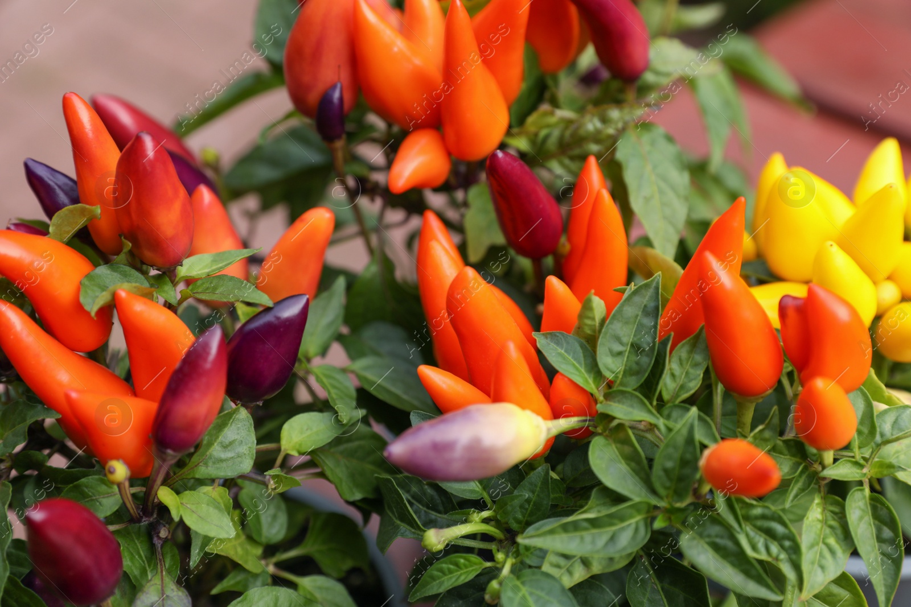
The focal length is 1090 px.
* **farther from viewpoint the pale purple pepper bud vs the orange chili pepper at <94, 169>:** orange chili pepper
* **the pale purple pepper bud breadth (inches):** 0.6
* **the pale purple pepper bud size along longest axis (inches):** 1.4
* **the orange chili pepper at <94, 169> length (inches):** 1.6
* **the green leaf at <594, 529> width (real) (inches):** 0.6
* **the green leaf at <594, 529> z distance from camera (inches):** 9.5
